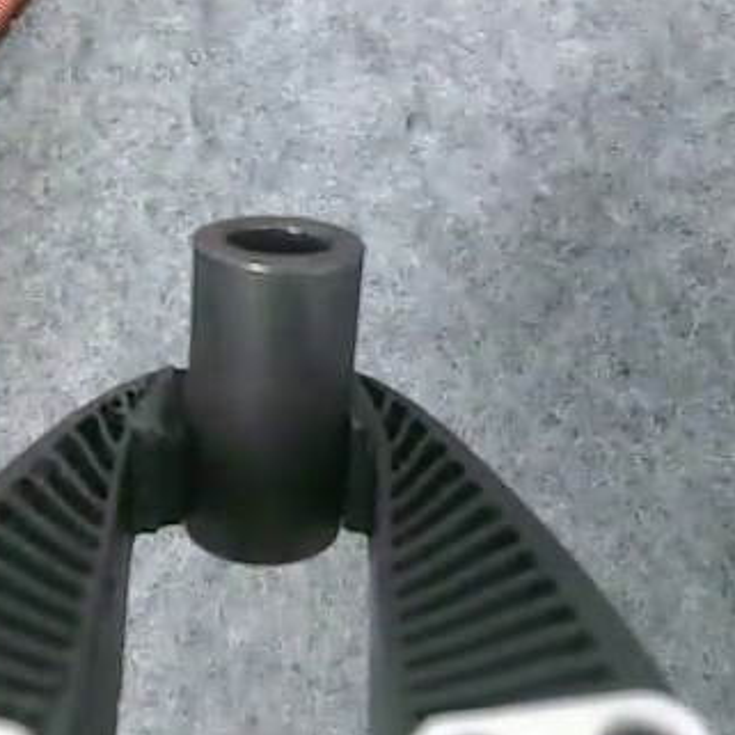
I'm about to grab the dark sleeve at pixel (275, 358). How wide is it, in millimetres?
Just about 20 millimetres.
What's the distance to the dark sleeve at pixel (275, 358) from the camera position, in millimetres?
Depth: 114 millimetres.
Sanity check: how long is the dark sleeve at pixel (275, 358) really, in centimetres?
About 4.1 centimetres.
